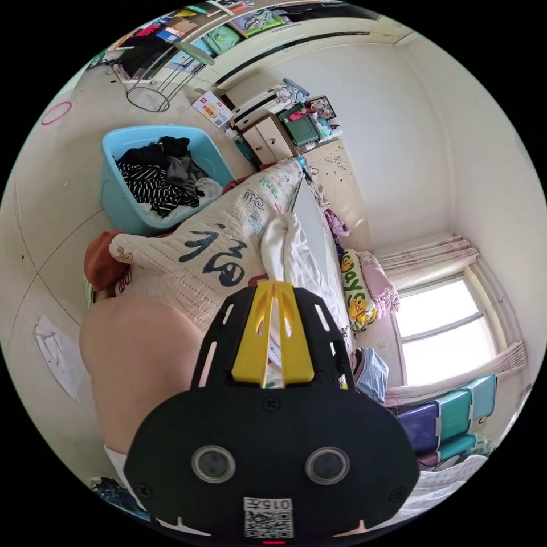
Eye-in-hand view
the surface at [354, 341] camera depth (m): 2.4
the surface at [279, 153] range from camera (m): 1.9
farthest of the surface at [211, 266] and the surface at [373, 162]: surface at [373, 162]
the surface at [341, 259] distance from the surface at [211, 266] (m): 2.8
depth reading for the surface at [341, 259] (m): 2.7
the surface at [346, 240] depth (from camera) (m): 3.3
the surface at [394, 241] observed depth (m): 3.2
